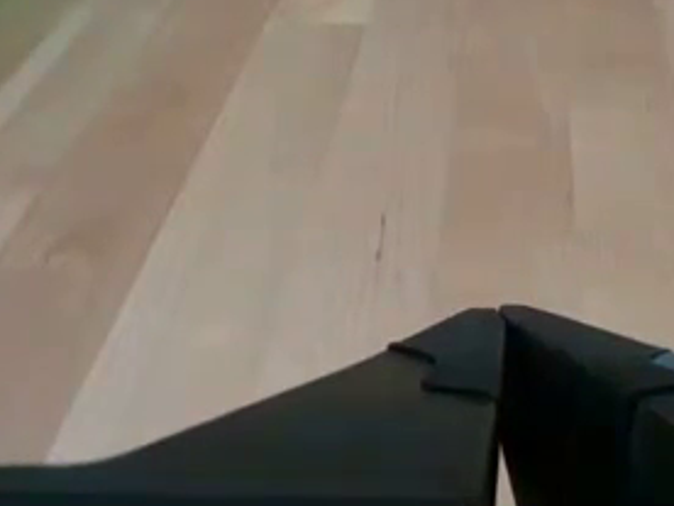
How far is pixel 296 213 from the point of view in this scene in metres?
0.28

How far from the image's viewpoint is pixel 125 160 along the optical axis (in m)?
0.30

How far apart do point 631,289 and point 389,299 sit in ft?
0.26

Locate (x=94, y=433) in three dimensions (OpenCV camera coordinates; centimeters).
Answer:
(-6.4, 4.8, 22.3)

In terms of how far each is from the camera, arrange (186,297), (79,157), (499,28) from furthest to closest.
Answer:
(499,28) → (79,157) → (186,297)

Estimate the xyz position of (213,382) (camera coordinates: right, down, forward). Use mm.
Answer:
(-34, 37, 234)

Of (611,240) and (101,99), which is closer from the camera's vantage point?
(611,240)

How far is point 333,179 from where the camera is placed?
292mm

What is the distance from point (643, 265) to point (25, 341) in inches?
7.70

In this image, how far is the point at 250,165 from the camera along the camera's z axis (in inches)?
11.80

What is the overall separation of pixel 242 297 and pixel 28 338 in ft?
0.21

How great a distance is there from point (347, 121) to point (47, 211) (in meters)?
0.12

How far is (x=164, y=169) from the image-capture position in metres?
0.30

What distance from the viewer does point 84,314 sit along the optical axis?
0.832 feet

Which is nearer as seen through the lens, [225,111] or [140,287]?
[140,287]

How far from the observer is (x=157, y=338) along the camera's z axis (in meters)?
0.24

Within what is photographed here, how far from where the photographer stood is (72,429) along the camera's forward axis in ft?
0.74

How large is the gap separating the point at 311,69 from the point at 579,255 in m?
0.15

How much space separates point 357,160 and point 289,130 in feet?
0.11

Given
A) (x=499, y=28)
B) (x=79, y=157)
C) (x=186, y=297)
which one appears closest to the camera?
(x=186, y=297)

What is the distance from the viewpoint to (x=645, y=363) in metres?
0.07

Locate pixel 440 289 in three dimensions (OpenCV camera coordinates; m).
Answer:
(0.034, 0.012, 0.253)

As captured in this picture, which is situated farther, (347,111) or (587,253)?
(347,111)
